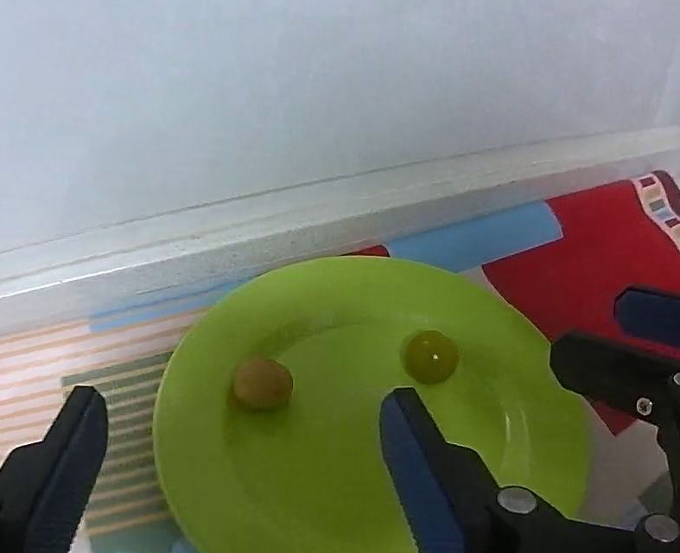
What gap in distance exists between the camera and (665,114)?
466 millimetres

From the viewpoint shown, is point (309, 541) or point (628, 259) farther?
point (628, 259)

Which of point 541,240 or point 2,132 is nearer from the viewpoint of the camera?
point 2,132

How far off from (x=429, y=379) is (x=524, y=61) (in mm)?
224

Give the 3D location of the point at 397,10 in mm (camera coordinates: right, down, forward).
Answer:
(37, -145, 266)

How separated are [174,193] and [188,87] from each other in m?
0.063

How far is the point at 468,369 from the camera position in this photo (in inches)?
11.57

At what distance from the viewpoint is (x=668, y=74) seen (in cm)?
42.7

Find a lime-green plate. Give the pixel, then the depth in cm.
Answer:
[337,522], 22.4 cm

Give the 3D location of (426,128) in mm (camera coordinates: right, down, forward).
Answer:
(58, -95, 333)

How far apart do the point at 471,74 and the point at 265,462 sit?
262mm

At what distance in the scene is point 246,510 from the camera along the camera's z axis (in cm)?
21.4

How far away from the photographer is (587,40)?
34.7 cm

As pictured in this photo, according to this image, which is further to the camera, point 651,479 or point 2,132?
point 651,479

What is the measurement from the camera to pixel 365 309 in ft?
1.027

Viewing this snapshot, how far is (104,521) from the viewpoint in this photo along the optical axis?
21.0 cm

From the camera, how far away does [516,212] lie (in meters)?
0.397

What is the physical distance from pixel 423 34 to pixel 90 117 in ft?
0.626
